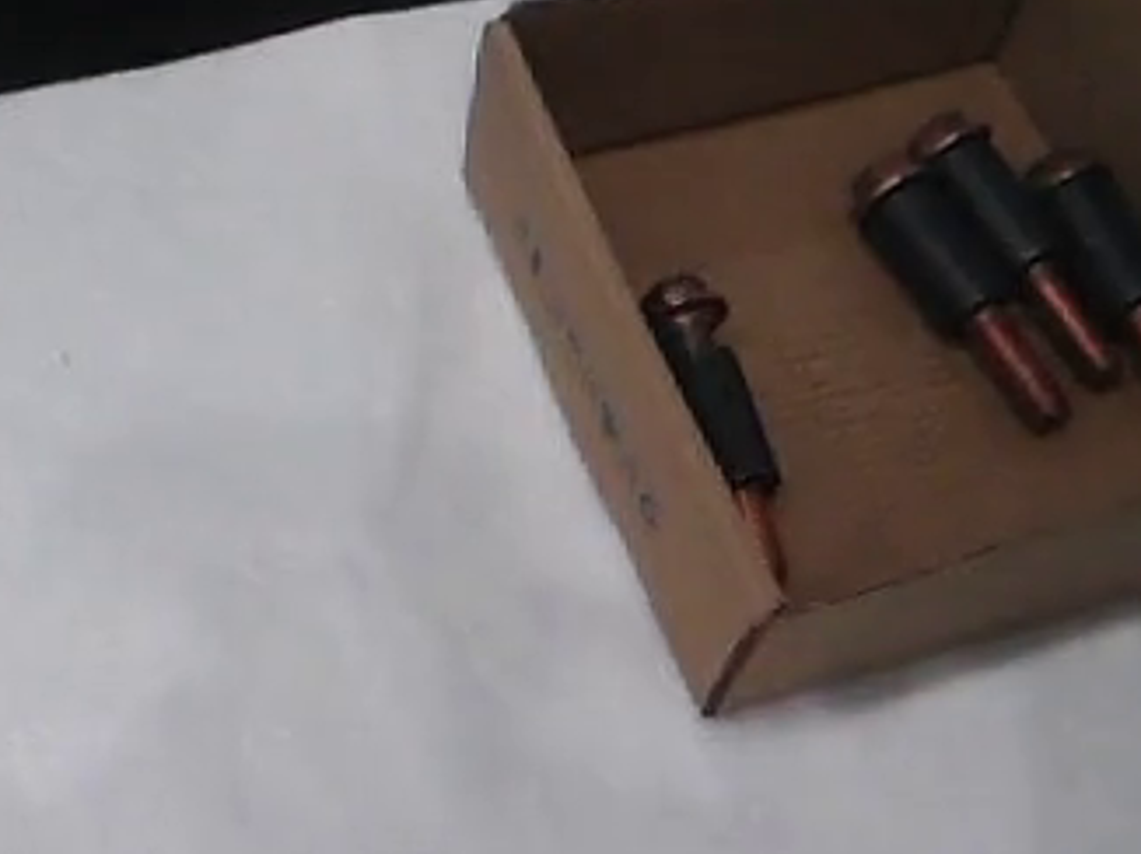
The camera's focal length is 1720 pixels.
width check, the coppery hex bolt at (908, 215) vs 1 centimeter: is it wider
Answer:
Yes.
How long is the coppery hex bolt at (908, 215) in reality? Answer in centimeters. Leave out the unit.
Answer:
7.7
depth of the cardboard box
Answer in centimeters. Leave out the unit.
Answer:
43.2
